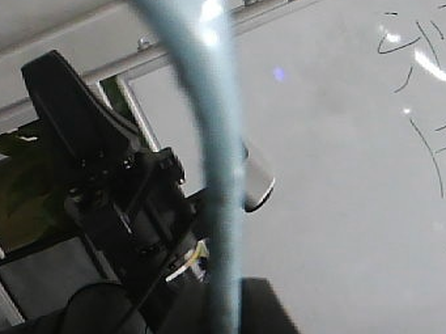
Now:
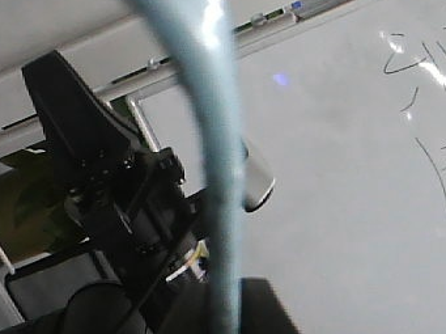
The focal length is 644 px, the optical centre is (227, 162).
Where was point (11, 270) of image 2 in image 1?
[0, 254]
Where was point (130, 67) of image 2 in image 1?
[121, 53]
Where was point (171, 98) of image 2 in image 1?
[163, 78]
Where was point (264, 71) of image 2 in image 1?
[256, 51]
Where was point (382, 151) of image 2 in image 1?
[376, 133]
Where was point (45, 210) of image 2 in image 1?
[37, 198]
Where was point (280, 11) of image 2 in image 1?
out of view
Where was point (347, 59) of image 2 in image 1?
[340, 39]
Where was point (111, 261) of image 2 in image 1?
on the gripper
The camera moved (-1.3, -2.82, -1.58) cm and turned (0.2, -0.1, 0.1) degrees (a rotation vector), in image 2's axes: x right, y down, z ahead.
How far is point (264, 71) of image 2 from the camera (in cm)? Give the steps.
Same point in image 1: (256, 51)
Lens distortion: small
With the camera's turn undone = (256, 51) rotated by (-0.2, 0.1, -0.1) degrees = (257, 53)
Parallax in y = 53 - 71 = -18 px
Pixels from centre = 53 - 162 = -109 px
Depth = (focal length · move down - pixels from centre · move ahead) / parallax = (644 · (-2.82) - (-109) · (-1.58)) / (-18) = (-1816.08 - 172.22) / (-18) = -1988.3 / (-18) = 110.5 cm
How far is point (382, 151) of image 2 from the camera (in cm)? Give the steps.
Same point in image 1: (376, 133)
Lens distortion: small
With the camera's turn undone = (376, 133) rotated by (-0.2, 0.1, -0.1) degrees = (377, 135)
Parallax in y = 135 - 151 = -16 px
Pixels from centre = 135 - 162 = -27 px
Depth = (focal length · move down - pixels from centre · move ahead) / parallax = (644 · (-2.82) - (-27) · (-1.58)) / (-16) = (-1816.08 - 42.66) / (-16) = -1858.74 / (-16) = 116.2 cm
